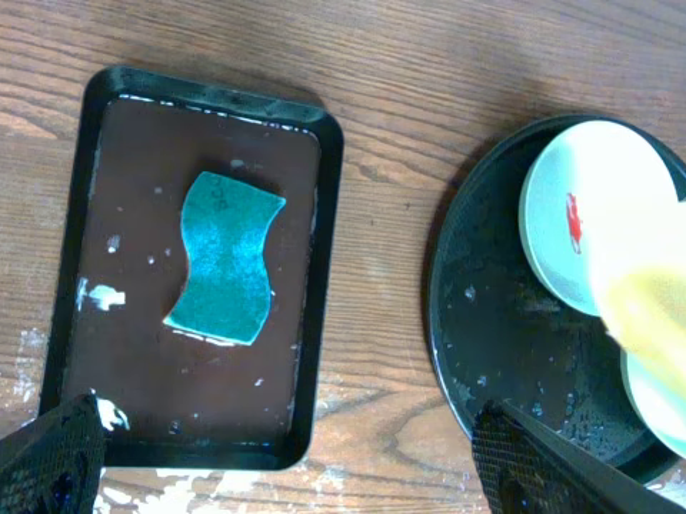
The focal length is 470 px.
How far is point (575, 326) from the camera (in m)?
0.449
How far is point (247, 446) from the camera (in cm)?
36.4
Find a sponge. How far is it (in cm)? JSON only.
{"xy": [223, 259], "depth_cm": 34.5}
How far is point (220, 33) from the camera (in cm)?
37.6
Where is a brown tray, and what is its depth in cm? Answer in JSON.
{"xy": [115, 214], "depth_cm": 34.7}
